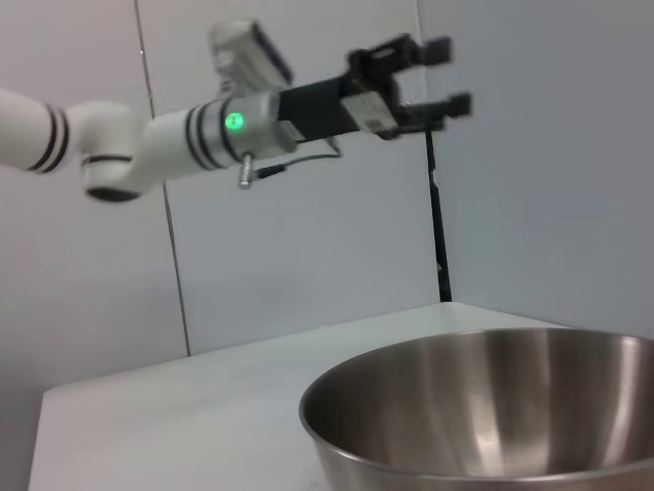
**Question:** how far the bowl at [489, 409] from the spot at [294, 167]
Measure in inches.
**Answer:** 21.0

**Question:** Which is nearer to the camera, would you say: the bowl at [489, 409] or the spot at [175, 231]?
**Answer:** bowl at [489, 409]

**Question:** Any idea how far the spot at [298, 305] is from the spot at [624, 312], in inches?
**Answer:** 16.9

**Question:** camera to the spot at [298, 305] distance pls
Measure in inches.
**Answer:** 35.5

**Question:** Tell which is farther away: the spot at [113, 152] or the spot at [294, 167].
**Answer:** spot at [294, 167]

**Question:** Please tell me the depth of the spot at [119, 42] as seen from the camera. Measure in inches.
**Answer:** 30.6

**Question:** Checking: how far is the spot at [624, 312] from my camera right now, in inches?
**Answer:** 27.2

